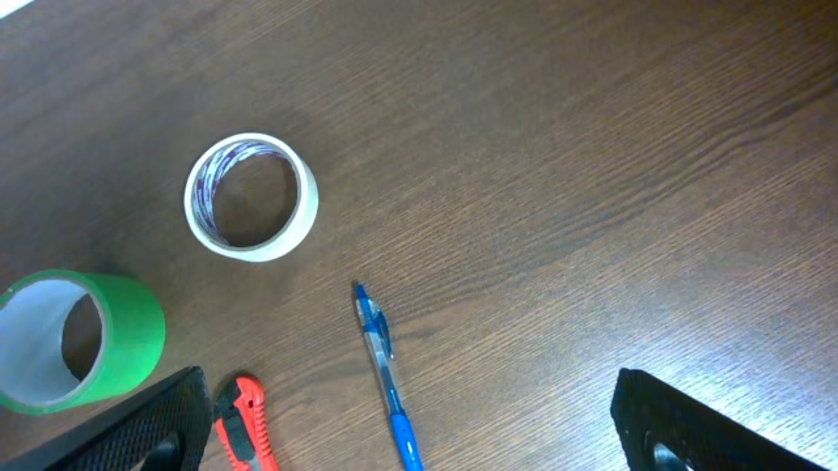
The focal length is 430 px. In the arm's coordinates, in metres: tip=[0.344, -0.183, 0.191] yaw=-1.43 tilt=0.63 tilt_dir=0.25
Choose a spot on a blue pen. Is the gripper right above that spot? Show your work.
Blue pen: at (373, 322)
Where the gripper would land: (438, 342)
Error right in the image ≈ -0.044 m
Error up in the image ≈ 0.013 m
Image right, in the arm's axes = (cos(yaw), sin(yaw)) = (cos(-1.43), sin(-1.43)) = (0.140, -0.990)
Image up, in the arm's axes = (-sin(yaw), cos(yaw)) = (0.990, 0.140)
Move = error right * image right + error up * image up = -0.044 * (0.140, -0.990) + 0.013 * (0.990, 0.140) = (0.007, 0.045) m
Goal = tip + move = (0.344, -0.183) + (0.007, 0.045) = (0.351, -0.138) m
Length of the move = sqrt(0.007^2 + 0.045^2) = 0.046 m
Lined up (within 0.02 m)? 0.046 >= 0.02, so no
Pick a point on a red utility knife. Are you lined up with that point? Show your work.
Red utility knife: at (240, 404)
Where the gripper would land: (438, 342)
Error right in the image ≈ -0.133 m
Error up in the image ≈ -0.043 m
Image right, in the arm's axes = (cos(yaw), sin(yaw)) = (cos(-1.43), sin(-1.43)) = (0.140, -0.990)
Image up, in the arm's axes = (-sin(yaw), cos(yaw)) = (0.990, 0.140)
Move = error right * image right + error up * image up = -0.133 * (0.140, -0.990) + (-0.043) * (0.990, 0.140) = (-0.061, 0.126) m
Goal = tip + move = (0.344, -0.183) + (-0.061, 0.126) = (0.283, -0.057) m
Length of the move = sqrt((-0.061)^2 + 0.126^2) = 0.140 m
Lined up (within 0.02 m)? 0.140 >= 0.02, so no
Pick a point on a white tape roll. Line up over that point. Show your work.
White tape roll: at (249, 144)
Where the gripper would land: (438, 342)
Error right in the image ≈ -0.137 m
Error up in the image ≈ 0.140 m
Image right, in the arm's axes = (cos(yaw), sin(yaw)) = (cos(-1.43), sin(-1.43)) = (0.140, -0.990)
Image up, in the arm's axes = (-sin(yaw), cos(yaw)) = (0.990, 0.140)
Move = error right * image right + error up * image up = -0.137 * (0.140, -0.990) + 0.140 * (0.990, 0.140) = (0.119, 0.155) m
Goal = tip + move = (0.344, -0.183) + (0.119, 0.155) = (0.463, -0.028) m
Length of the move = sqrt(0.119^2 + 0.155^2) = 0.195 m
Lined up before moving (within 0.02 m)? 0.195 >= 0.02, so no
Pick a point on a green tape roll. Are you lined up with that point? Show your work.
Green tape roll: at (42, 390)
Where the gripper would land: (438, 342)
Error right in the image ≈ -0.260 m
Error up in the image ≈ -0.033 m
Image right, in the arm's axes = (cos(yaw), sin(yaw)) = (cos(-1.43), sin(-1.43)) = (0.140, -0.990)
Image up, in the arm's axes = (-sin(yaw), cos(yaw)) = (0.990, 0.140)
Move = error right * image right + error up * image up = -0.260 * (0.140, -0.990) + (-0.033) * (0.990, 0.140) = (-0.069, 0.253) m
Goal = tip + move = (0.344, -0.183) + (-0.069, 0.253) = (0.275, 0.070) m
Length of the move = sqrt((-0.069)^2 + 0.253^2) = 0.262 m
Lined up (within 0.02 m)? 0.262 >= 0.02, so no
